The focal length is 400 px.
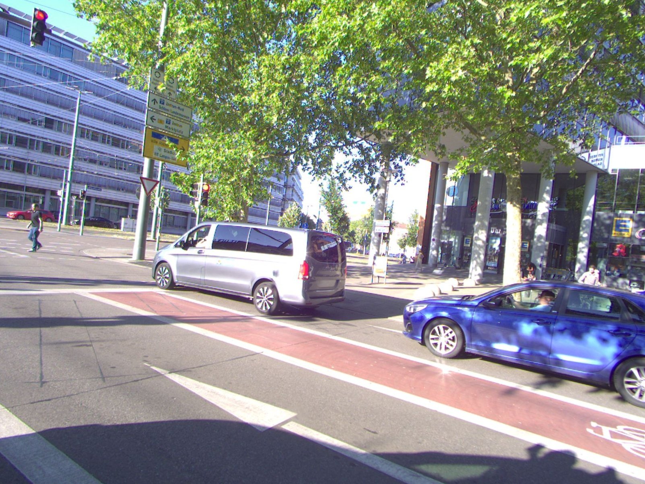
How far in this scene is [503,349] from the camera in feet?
19.7

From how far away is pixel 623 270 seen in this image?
107 feet

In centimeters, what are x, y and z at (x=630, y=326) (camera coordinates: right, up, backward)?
(415, -109, -525)

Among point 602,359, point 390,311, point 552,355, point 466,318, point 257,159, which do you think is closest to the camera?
point 602,359

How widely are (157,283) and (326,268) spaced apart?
4.90 metres

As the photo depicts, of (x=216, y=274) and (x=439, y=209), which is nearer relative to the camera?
(x=216, y=274)

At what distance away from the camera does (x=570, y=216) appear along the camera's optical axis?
3490 centimetres

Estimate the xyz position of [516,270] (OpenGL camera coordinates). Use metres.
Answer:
(6.39, -0.91, -12.97)

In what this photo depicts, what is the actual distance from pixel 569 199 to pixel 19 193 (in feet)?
223

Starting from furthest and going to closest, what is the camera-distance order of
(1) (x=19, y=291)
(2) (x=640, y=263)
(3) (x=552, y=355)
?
(2) (x=640, y=263)
(1) (x=19, y=291)
(3) (x=552, y=355)

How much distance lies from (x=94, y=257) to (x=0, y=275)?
26.8ft

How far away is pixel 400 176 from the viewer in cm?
2364

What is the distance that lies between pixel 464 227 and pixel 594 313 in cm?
3312

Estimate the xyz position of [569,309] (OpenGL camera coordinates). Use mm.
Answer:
(3611, -944, -5719)

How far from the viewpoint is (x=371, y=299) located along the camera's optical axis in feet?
39.5

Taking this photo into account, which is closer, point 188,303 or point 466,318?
point 466,318

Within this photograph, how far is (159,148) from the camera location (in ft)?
55.8

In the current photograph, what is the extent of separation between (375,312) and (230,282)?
150 inches

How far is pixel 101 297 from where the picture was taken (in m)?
8.13

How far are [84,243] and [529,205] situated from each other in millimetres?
32927

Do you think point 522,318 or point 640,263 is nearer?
point 522,318

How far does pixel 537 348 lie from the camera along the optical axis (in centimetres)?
576

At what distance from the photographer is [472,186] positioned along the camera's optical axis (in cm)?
3993
